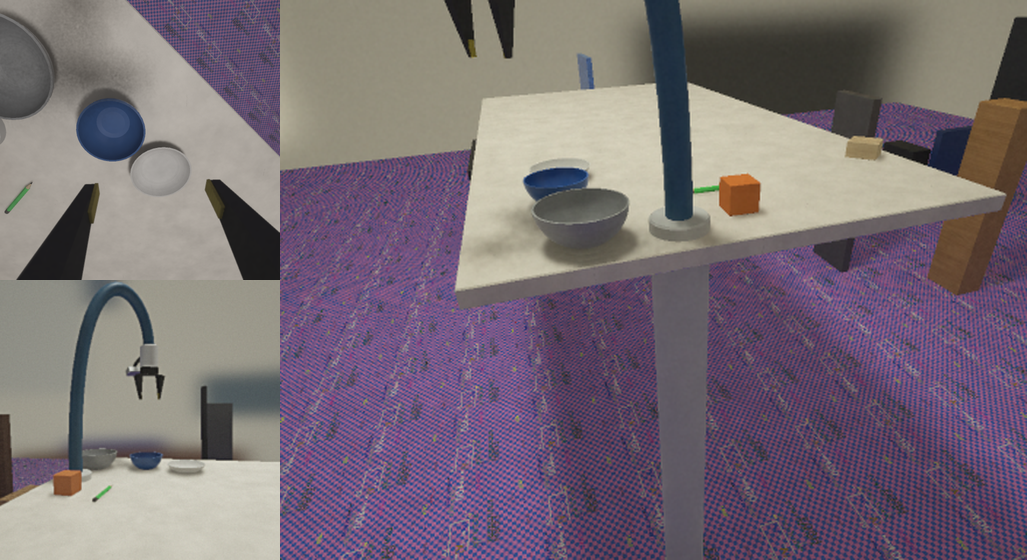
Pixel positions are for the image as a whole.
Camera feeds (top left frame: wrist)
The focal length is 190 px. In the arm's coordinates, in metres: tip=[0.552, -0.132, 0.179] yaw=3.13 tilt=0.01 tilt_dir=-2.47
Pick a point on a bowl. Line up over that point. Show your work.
Bowl: at (110, 130)
Where the gripper would land: (138, 95)
Error right in the image ≈ -0.052 m
Error up in the image ≈ -0.061 m
Image right, in the arm's axes = (cos(yaw), sin(yaw)) = (cos(3.13), sin(3.13)) = (-1.000, 0.012)
Image up, in the arm's axes = (-sin(yaw), cos(yaw)) = (-0.012, -1.000)
Move = error right × image right + error up × image up = -0.052 × (-1.000, 0.012) + (-0.061) × (-0.012, -1.000) = (0.053, 0.060) m
Target = tip + move = (0.552, -0.132) + (0.053, 0.060) = (0.605, -0.072) m
Length of the move = √(0.053² + 0.060²) = 0.080 m
Already lined up (within 0.02 m)? 0.080 ≥ 0.02, so no
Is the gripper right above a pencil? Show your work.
Pencil: at (18, 198)
Where the gripper would land: (138, 95)
Error right in the image ≈ -0.258 m
Error up in the image ≈ -0.209 m
Image right, in the arm's axes = (cos(yaw), sin(yaw)) = (cos(3.13), sin(3.13)) = (-1.000, 0.012)
Image up, in the arm's axes = (-sin(yaw), cos(yaw)) = (-0.012, -1.000)
Move = error right × image right + error up × image up = -0.258 × (-1.000, 0.012) + (-0.209) × (-0.012, -1.000) = (0.261, 0.206) m
Target = tip + move = (0.552, -0.132) + (0.261, 0.206) = (0.813, 0.074) m
Length of the move = √(0.261² + 0.206²) = 0.333 m
Lined up (within 0.02 m)? 0.333 ≥ 0.02, so no
